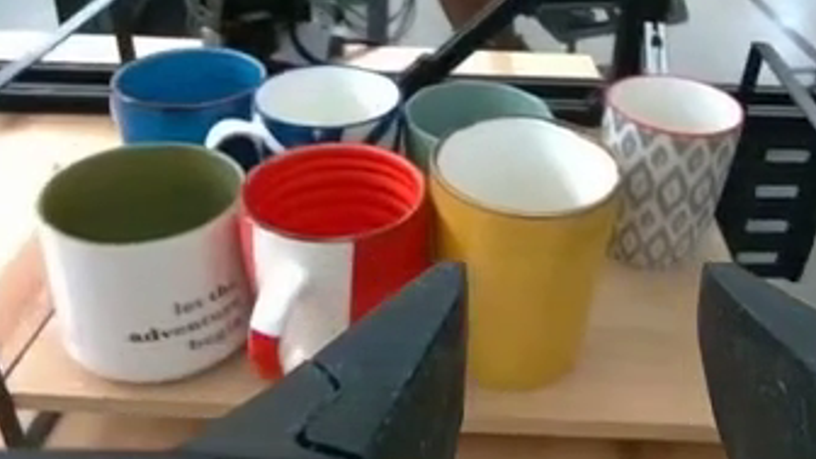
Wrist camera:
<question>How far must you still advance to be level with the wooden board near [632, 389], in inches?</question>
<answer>10.2 in from the fingertips.</answer>
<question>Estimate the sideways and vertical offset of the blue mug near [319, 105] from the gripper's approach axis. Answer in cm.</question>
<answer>Move the gripper 12.5 cm to the left and 6.6 cm down.</answer>
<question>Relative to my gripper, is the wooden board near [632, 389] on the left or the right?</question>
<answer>The answer is right.</answer>
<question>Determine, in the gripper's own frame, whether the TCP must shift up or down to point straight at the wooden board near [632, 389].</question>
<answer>It's down in the gripper's frame.</answer>
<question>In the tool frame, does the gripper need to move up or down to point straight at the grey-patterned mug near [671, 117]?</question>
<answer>You'd move down.</answer>
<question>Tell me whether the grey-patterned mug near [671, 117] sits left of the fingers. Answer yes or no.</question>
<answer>no</answer>
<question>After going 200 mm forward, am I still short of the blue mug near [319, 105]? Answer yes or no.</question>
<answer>yes</answer>
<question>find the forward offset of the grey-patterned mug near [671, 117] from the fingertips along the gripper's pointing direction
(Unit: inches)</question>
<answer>Close to 14.5 in.</answer>
